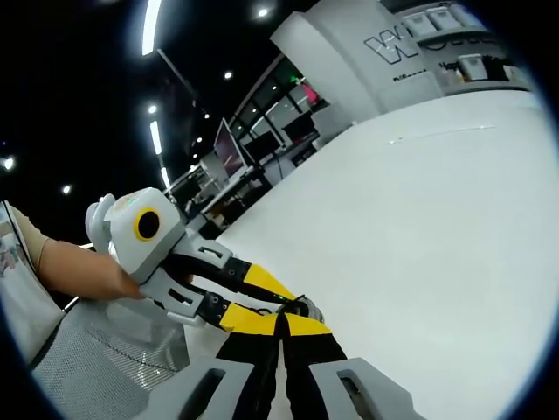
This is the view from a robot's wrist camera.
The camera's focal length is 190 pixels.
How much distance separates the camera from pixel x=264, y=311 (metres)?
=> 0.19 m
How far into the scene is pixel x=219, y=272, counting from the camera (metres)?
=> 0.15 m
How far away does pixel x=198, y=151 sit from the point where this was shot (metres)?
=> 4.05 m
